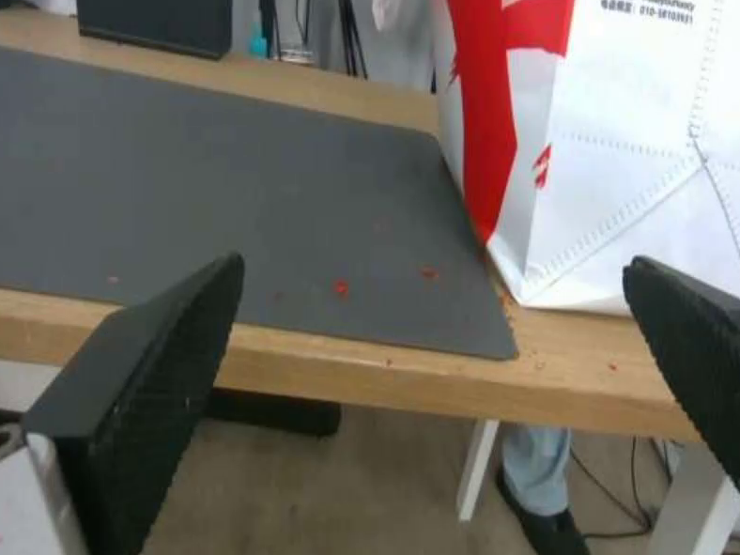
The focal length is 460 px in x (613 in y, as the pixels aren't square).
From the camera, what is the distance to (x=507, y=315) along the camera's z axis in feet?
0.99

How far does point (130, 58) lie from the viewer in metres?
0.65

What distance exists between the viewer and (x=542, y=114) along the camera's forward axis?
28.4cm

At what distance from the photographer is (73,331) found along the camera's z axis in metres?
0.23

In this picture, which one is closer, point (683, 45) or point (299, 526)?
point (683, 45)

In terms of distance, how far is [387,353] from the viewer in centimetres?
25.3

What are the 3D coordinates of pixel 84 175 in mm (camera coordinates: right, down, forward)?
(-213, -58, 353)

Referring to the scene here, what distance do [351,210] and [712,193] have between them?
10.22 inches

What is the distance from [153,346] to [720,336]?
104 mm

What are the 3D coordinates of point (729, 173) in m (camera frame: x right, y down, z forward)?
(0.233, -0.051, 0.281)

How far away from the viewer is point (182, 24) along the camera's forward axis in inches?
28.29

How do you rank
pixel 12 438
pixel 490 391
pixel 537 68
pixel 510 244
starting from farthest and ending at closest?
pixel 510 244
pixel 537 68
pixel 490 391
pixel 12 438

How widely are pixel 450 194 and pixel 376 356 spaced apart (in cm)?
23.6

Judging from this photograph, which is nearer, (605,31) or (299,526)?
(605,31)

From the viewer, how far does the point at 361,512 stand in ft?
3.94

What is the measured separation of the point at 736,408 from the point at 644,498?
1.57m

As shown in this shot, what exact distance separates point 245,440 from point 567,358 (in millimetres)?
1165

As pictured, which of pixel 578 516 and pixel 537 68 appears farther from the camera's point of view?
pixel 578 516

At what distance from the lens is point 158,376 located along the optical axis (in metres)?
0.08

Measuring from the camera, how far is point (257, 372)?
24.5 centimetres

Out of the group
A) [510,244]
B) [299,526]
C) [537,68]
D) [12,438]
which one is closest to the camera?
[12,438]

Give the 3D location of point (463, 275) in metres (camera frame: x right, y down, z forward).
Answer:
(0.068, -0.001, 0.329)

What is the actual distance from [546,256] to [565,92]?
0.08 metres
